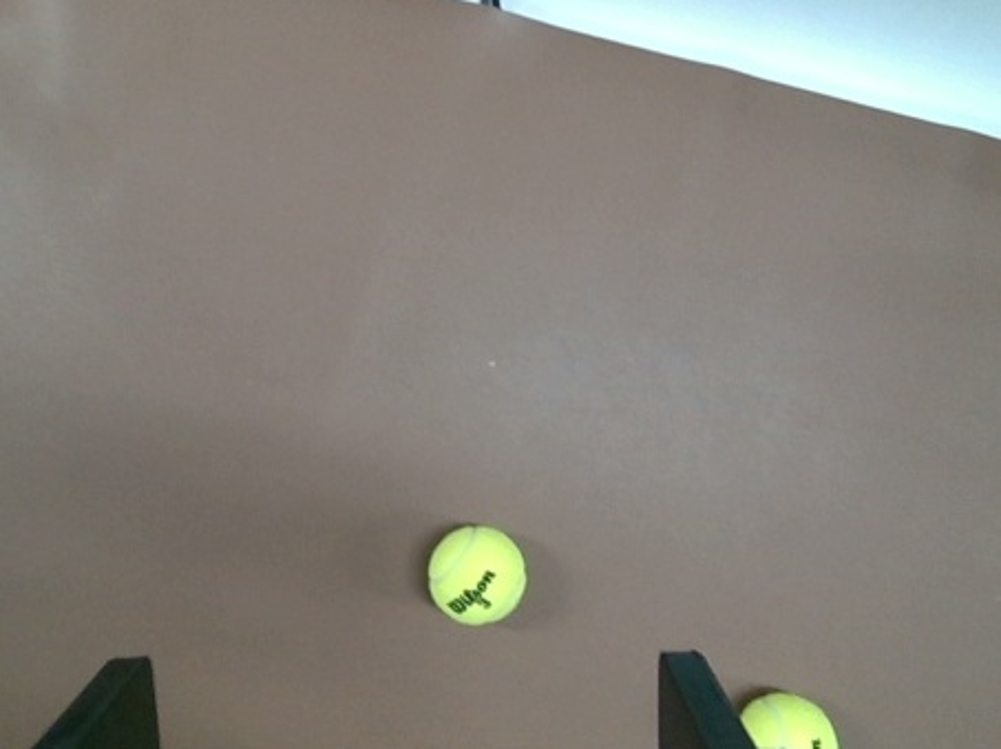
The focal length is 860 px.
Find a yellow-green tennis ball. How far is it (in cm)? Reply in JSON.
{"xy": [476, 564], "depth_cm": 59.6}
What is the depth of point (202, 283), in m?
0.66
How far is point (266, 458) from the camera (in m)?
0.65
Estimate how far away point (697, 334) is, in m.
0.65
